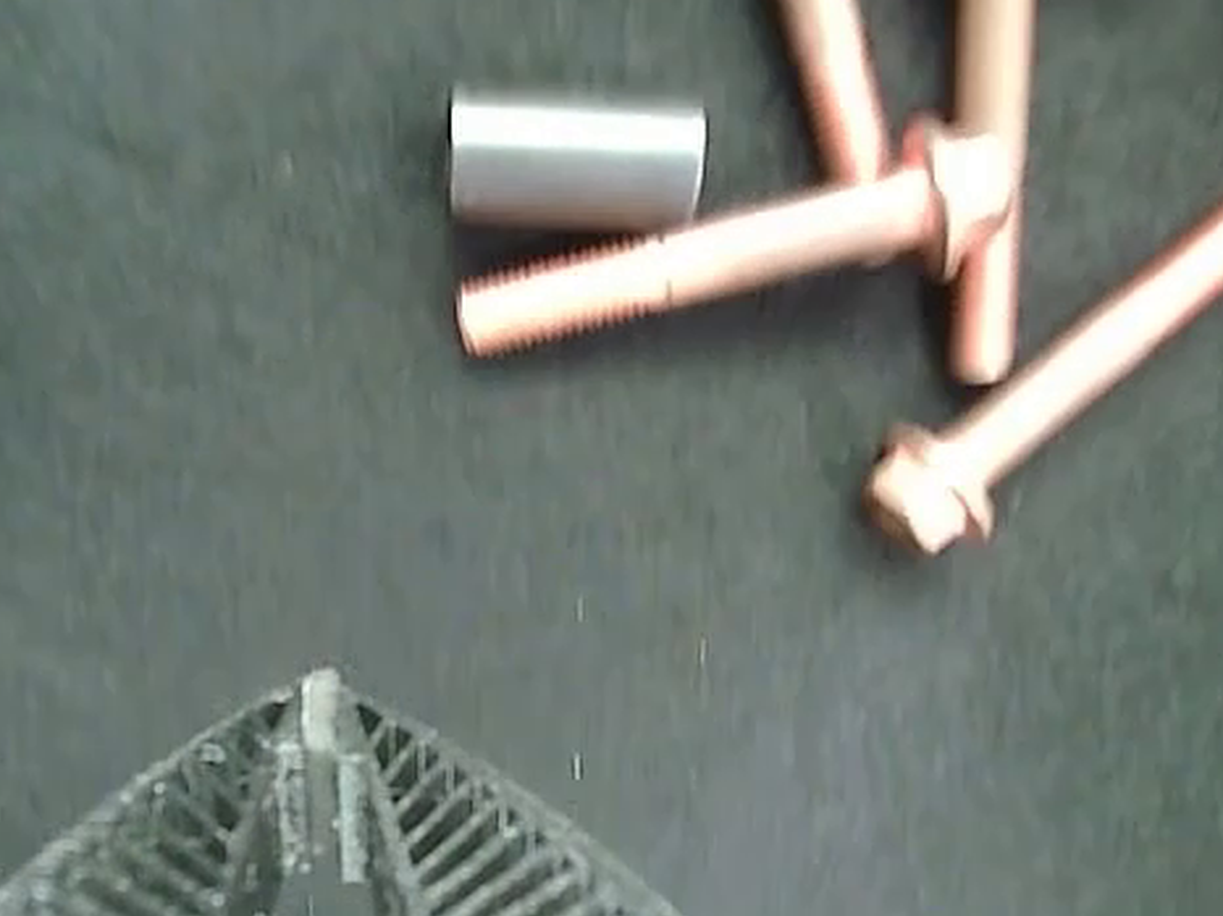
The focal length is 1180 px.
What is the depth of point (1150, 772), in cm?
19.1
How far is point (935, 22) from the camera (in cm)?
16.5
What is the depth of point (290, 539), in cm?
17.8
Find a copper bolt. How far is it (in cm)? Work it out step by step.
Pixel: (943, 200)
Opposite edges: (516, 348), (1012, 170)
Span in the image = sqrt((1012 - 516)**2 + (348 - 170)**2) = 527 px
Real span ~ 6.9 cm
Depth = focal length * real span / span in the image = 1180 * 6.9 / 527 = 15.4 cm
